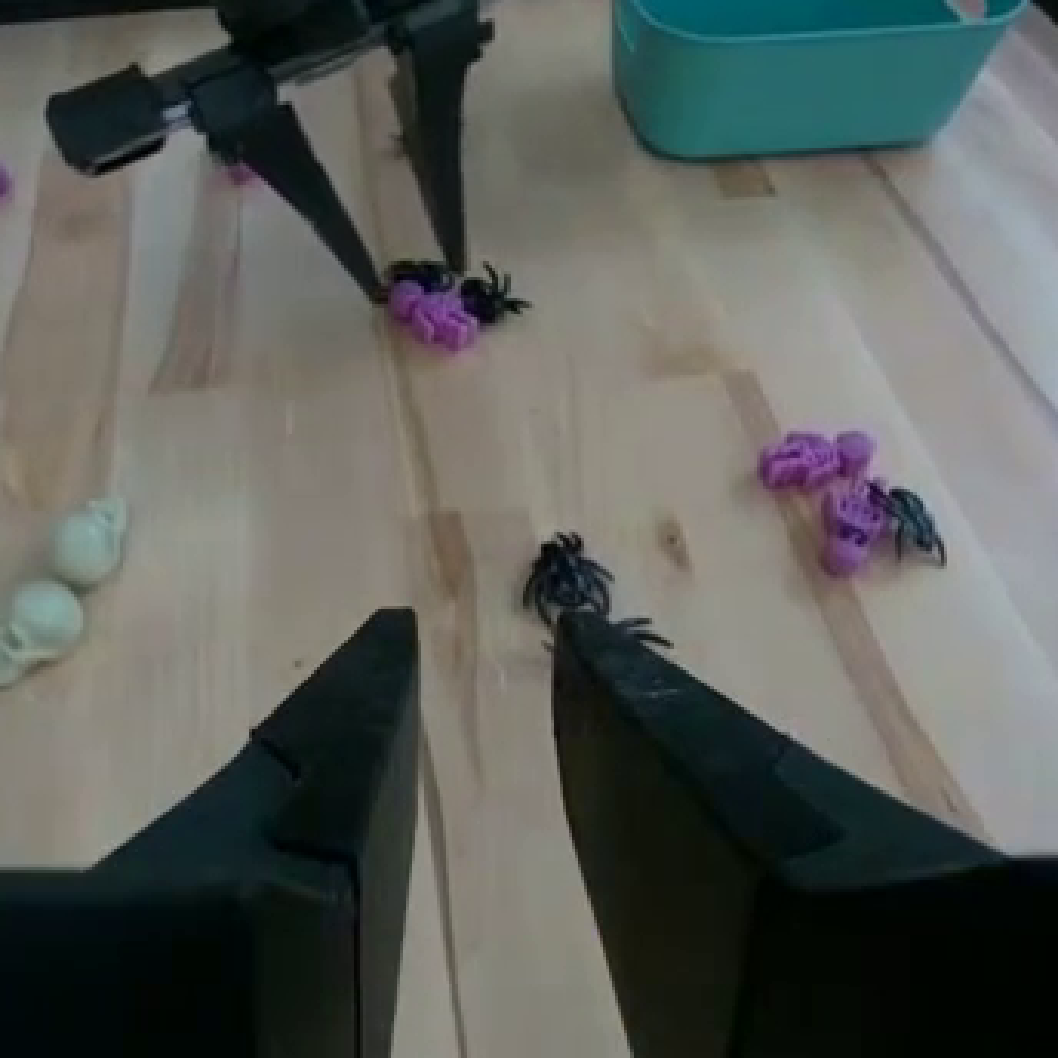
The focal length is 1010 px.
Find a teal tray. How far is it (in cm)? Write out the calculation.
Pixel: (819, 56)
Opposite edges: (616, 55), (988, 55)
Size in pixels = 988 - 616 = 372 px
Actual size ≈ 14.3 cm
Distance from the camera = focal length * actual size / size in pixels = 1010 * 14.3 / 372 = 38.8 cm
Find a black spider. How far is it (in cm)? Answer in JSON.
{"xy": [490, 299], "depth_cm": 36.4}
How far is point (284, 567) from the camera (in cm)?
29.8
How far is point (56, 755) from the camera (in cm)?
26.3
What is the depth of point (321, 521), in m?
0.308
